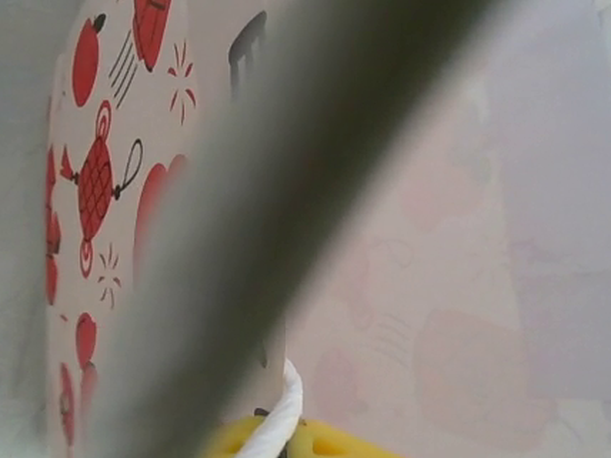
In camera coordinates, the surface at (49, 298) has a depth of 285 millimetres.
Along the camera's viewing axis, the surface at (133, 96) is 169 millimetres out.
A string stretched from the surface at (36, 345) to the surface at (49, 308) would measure 44 millimetres.
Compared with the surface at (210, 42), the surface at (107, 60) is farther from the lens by 68 millimetres.
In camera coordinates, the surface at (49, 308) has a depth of 288 millimetres.
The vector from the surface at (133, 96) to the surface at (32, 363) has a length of 215 millimetres.
